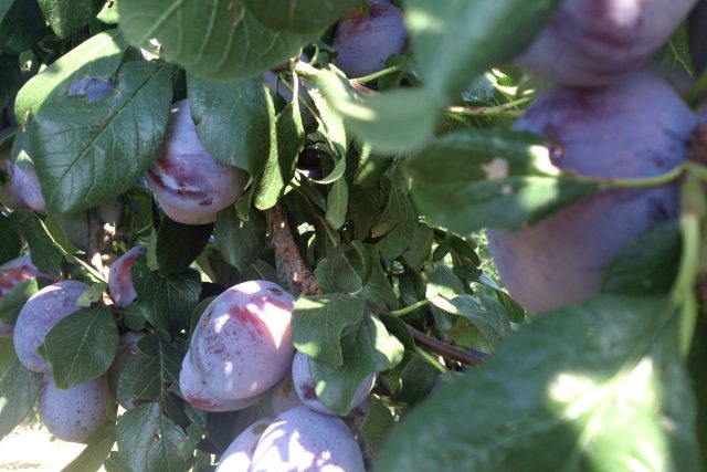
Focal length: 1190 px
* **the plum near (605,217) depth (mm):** 277
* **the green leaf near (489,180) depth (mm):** 266
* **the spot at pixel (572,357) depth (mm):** 260
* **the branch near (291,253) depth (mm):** 549
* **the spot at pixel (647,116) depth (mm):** 278
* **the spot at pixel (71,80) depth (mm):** 515
